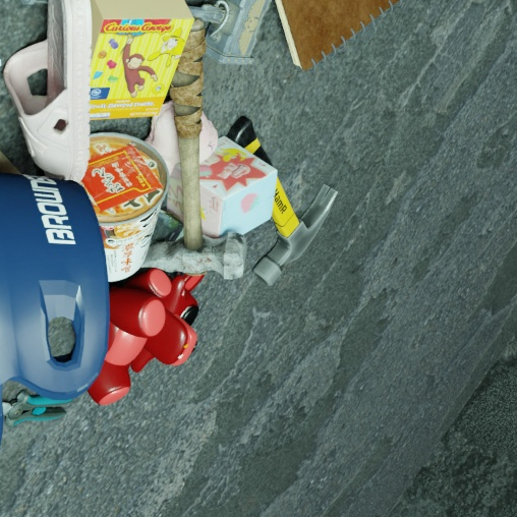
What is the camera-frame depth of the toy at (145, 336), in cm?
114.2
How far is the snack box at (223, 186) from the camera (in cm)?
111.9
